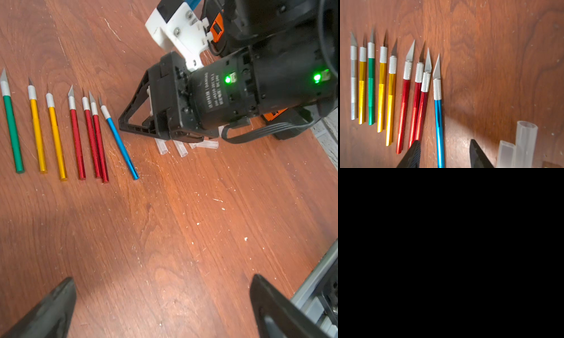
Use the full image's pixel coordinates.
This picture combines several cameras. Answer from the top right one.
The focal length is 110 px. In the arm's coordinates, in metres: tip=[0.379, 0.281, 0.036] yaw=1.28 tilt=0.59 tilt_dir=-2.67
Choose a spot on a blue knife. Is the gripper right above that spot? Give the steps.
Blue knife: at (438, 116)
Going straight down, the gripper lands at: (455, 133)
Gap right in the picture ≈ -0.019 m
Gap up in the picture ≈ 0.015 m
Picture right, in the arm's axes = (cos(yaw), sin(yaw)) = (cos(1.28), sin(1.28)) = (0.287, 0.958)
Picture up, in the arm's axes = (-sin(yaw), cos(yaw)) = (-0.958, 0.287)
Move = gap right × picture right + gap up × picture up = -0.019 × (0.287, 0.958) + 0.015 × (-0.958, 0.287) = (-0.020, -0.014) m
Goal = tip + move = (0.379, 0.281) + (-0.020, -0.014) = (0.359, 0.267) m
Distance to move = √((-0.020)² + (-0.014)²) = 0.024 m
Lined up (within 0.02 m)? 0.024 ≥ 0.02, so no
